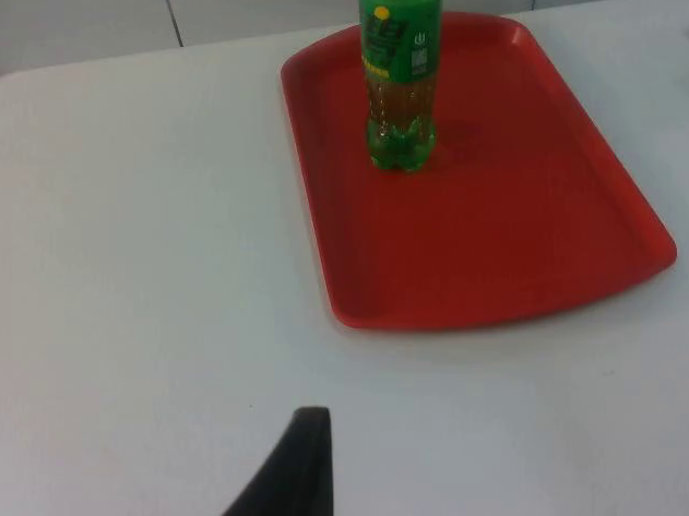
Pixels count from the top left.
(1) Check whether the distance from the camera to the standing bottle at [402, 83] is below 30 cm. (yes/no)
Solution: no
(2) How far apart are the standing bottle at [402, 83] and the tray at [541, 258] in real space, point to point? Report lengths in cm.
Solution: They're about 16.8 cm apart.
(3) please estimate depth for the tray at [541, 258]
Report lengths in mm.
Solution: Approximately 504 mm.
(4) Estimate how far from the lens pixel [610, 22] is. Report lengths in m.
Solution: Close to 0.713 m.
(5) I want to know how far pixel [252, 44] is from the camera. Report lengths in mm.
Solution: That's 728 mm.
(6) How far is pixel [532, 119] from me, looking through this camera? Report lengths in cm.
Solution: About 61.0 cm.
